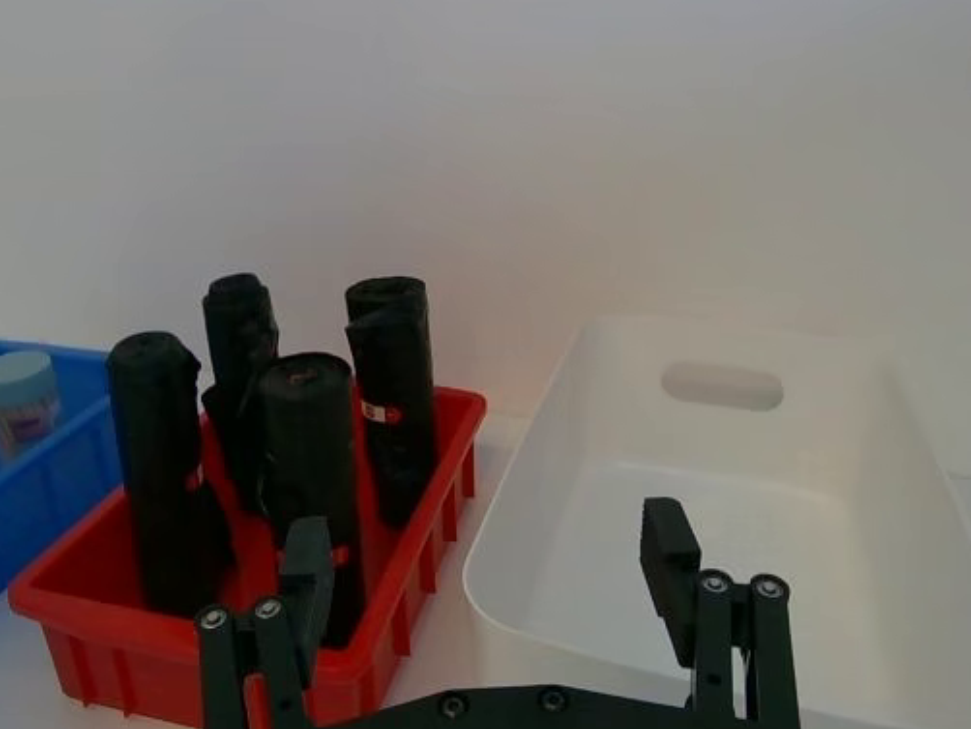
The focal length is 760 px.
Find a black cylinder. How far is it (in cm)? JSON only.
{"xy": [182, 536], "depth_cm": 39.5}
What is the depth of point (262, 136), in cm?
59.8
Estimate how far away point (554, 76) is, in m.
0.518
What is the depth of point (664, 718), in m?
0.104
